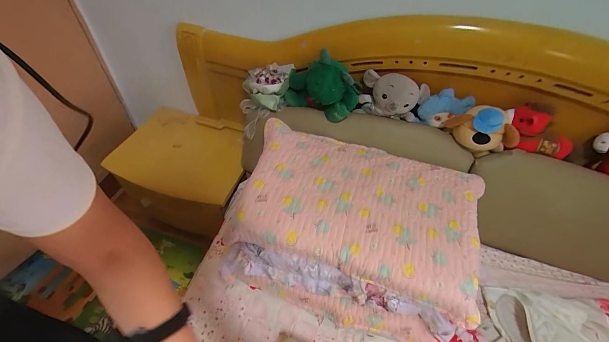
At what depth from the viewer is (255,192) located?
29.91 inches

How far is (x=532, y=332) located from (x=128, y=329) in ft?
3.214

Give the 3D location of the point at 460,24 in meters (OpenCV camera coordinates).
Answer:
(0.450, -0.422, 0.802)

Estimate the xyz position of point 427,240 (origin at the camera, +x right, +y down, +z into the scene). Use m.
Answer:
(0.313, 0.177, 0.706)

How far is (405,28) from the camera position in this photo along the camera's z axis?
2.528ft

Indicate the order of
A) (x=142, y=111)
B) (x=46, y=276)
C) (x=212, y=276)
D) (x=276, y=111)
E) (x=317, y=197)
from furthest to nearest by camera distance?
(x=142, y=111) → (x=46, y=276) → (x=276, y=111) → (x=212, y=276) → (x=317, y=197)

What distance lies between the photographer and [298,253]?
706mm

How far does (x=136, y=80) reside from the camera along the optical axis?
136.2 cm

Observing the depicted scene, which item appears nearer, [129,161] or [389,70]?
[389,70]

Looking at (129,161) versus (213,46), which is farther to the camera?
(129,161)

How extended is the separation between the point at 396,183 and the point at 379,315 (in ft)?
1.209

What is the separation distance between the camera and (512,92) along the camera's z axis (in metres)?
0.853

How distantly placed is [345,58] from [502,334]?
970mm

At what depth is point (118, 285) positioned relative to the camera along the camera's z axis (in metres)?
0.349

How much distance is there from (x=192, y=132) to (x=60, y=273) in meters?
0.833

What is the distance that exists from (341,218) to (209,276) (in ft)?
1.549

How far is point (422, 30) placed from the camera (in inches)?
30.54

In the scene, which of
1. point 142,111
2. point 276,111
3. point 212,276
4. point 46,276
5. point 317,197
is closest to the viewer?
point 317,197

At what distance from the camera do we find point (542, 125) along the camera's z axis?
825 mm

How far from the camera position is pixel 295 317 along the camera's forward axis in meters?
0.825

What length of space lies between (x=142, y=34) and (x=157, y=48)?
0.269 ft

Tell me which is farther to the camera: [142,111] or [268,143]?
[142,111]

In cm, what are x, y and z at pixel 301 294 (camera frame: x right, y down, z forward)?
(-0.9, 35.1, 79.2)
